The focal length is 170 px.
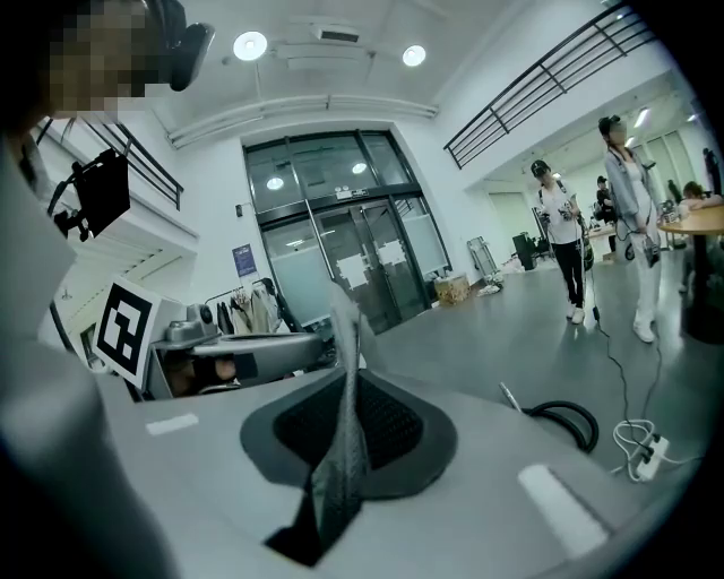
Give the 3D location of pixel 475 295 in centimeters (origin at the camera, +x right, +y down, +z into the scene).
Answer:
(235.5, 22.4, 301.1)

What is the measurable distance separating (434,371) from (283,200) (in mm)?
3473

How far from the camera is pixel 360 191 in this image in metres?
3.071

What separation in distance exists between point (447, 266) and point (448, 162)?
107.47 inches

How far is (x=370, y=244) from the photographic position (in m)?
3.147

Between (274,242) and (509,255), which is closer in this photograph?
(274,242)

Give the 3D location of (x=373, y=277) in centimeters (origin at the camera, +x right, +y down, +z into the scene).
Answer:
(29.9, -12.8, 313.4)

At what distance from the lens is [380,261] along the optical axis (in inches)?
125.31

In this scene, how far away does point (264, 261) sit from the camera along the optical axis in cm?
233.5

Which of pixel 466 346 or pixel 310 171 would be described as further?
pixel 310 171

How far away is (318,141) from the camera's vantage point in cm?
307.5

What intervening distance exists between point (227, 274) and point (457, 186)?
5.097 metres

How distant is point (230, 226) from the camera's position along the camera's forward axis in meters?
2.177

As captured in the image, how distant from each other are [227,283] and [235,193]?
1454 mm

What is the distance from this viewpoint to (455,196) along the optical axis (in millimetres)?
3459

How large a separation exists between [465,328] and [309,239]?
2811 mm

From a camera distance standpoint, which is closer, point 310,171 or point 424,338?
point 424,338

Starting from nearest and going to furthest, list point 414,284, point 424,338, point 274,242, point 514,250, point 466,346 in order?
point 466,346
point 424,338
point 274,242
point 414,284
point 514,250

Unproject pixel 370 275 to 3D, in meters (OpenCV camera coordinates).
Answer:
(0.235, -0.169, 3.117)

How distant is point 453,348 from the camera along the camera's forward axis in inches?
67.69

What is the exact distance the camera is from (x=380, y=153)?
346.8 cm

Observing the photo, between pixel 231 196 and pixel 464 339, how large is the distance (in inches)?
154.37

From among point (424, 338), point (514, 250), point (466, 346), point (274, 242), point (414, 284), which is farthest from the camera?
point (514, 250)
